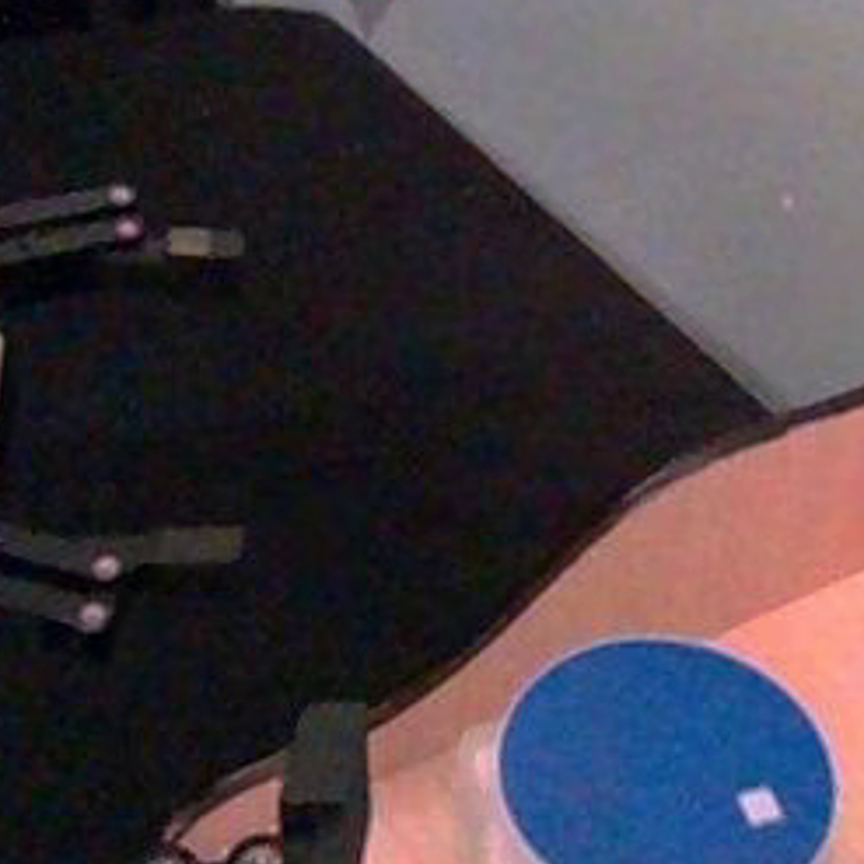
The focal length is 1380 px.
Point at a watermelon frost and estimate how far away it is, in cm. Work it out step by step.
Position in the image: (669, 785)
Edge pixels: (487, 827), (830, 832)
Span in pixels = sqrt((830 - 487)^2 + (832 - 827)^2) = 343 px
True span ≈ 5.1 cm
Depth = focal length * true span / span in pixels = 1380 * 5.1 / 343 = 20.5 cm
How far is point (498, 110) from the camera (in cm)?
65.6
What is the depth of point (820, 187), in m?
0.471
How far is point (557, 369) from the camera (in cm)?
53.1
